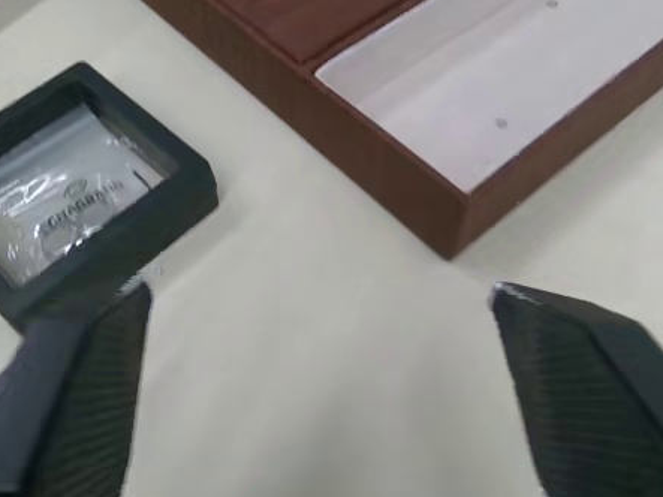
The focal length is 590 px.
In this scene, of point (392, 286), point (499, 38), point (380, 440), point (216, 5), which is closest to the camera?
point (380, 440)

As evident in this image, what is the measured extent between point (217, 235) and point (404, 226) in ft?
0.182

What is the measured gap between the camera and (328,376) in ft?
0.487

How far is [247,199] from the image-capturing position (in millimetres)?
179

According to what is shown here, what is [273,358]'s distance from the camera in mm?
152

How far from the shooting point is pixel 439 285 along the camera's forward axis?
0.163 meters

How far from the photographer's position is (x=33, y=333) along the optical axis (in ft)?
0.235

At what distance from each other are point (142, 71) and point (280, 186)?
0.077 metres

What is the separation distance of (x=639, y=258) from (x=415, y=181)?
0.218 ft

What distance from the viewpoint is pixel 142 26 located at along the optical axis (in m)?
0.224

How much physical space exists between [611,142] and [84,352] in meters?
0.173

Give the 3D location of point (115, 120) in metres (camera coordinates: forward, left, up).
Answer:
(0.182, 0.070, 0.041)

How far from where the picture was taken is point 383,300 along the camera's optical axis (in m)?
0.160

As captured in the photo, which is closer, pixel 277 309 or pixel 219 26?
pixel 277 309

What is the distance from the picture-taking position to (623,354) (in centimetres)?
7.5

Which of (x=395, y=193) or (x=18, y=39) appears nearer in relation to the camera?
(x=395, y=193)

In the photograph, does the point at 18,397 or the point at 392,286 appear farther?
the point at 392,286

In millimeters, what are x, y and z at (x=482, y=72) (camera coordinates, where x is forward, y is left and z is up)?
(206, -52, 61)

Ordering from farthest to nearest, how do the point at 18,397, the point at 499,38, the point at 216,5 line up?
the point at 499,38
the point at 216,5
the point at 18,397

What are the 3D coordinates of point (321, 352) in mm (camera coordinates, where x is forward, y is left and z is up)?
(152, 3, -27)

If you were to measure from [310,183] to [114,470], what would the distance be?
0.117 metres

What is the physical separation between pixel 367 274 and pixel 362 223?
0.017 m

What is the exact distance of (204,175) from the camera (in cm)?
16.4
